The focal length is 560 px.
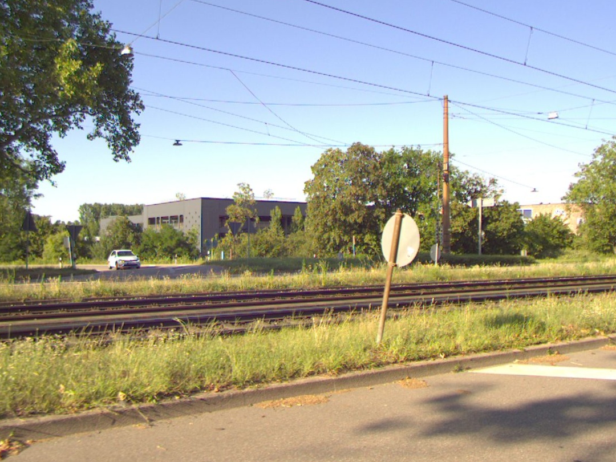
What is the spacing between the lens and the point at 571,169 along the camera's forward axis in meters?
73.6

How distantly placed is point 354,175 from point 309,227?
22.2 feet

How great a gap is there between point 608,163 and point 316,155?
33.1 metres

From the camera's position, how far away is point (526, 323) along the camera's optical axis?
8.07 meters

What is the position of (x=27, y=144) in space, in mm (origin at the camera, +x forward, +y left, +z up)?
(31025, 16396, 4916)

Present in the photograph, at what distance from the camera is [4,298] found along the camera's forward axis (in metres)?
10.8

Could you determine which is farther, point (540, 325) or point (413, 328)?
point (540, 325)

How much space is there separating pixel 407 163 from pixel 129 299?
177ft

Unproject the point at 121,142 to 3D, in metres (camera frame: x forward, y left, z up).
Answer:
(31.32, 10.75, 4.92)

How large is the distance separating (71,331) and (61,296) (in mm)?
3867

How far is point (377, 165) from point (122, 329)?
52.0 meters

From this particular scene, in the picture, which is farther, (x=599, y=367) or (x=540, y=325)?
(x=540, y=325)

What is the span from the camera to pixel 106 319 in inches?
355

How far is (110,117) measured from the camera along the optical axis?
1179 inches

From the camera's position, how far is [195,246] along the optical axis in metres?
73.7

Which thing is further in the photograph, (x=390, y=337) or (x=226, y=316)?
(x=226, y=316)

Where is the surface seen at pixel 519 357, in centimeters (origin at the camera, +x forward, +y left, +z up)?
(714, -250, -146)

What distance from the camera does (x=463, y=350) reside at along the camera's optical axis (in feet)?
22.1

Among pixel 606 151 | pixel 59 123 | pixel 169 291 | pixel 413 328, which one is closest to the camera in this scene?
pixel 413 328

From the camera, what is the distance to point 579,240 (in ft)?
244

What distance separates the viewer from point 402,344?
6461 millimetres

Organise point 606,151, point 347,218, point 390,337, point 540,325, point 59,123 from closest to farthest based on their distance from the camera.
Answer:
1. point 390,337
2. point 540,325
3. point 59,123
4. point 347,218
5. point 606,151

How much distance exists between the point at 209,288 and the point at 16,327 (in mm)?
6448
